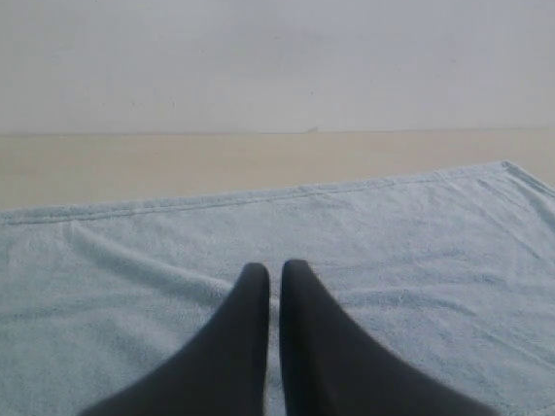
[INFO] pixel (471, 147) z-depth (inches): 31.1
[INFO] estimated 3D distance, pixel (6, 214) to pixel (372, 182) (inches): 16.7
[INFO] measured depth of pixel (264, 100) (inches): 27.7
